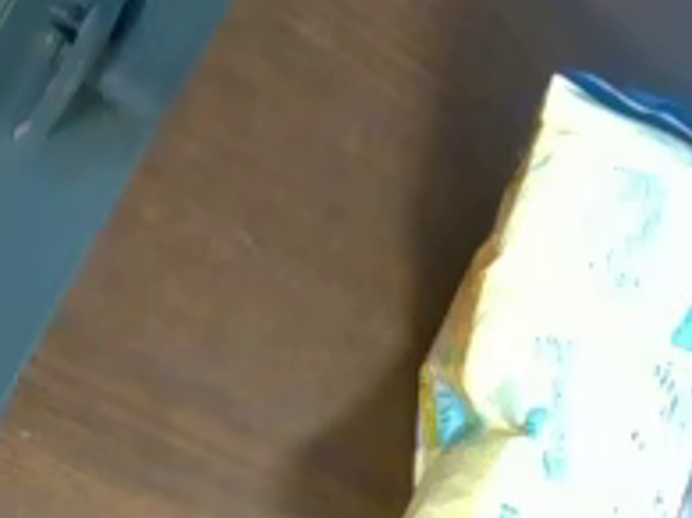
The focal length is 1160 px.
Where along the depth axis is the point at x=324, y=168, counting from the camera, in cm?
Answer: It's roughly 44.0 cm from the lens.
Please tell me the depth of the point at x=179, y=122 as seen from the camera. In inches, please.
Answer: 16.4 in or so.
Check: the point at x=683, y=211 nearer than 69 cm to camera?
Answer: Yes.
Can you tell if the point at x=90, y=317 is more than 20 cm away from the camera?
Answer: Yes.
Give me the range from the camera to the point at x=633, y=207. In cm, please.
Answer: Close to 43.9 cm.
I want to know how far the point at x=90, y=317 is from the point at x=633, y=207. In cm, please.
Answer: I get 19.7 cm.
